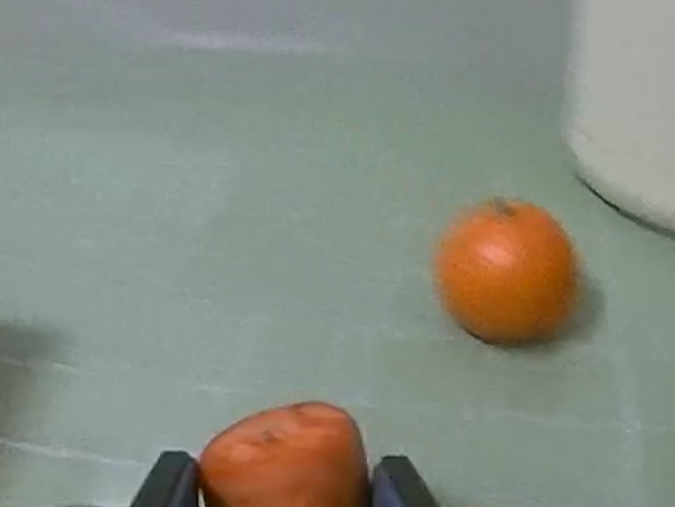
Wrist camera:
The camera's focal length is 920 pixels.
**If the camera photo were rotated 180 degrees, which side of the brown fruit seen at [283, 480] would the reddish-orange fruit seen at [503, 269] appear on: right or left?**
left

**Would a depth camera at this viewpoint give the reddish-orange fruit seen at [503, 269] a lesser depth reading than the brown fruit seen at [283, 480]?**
no

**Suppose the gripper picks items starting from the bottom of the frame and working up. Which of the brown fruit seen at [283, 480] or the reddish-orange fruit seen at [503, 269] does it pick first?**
the brown fruit

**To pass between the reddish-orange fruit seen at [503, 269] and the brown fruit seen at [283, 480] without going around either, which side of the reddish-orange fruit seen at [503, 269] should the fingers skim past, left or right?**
left

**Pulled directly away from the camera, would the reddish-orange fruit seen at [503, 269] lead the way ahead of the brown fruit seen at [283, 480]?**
yes

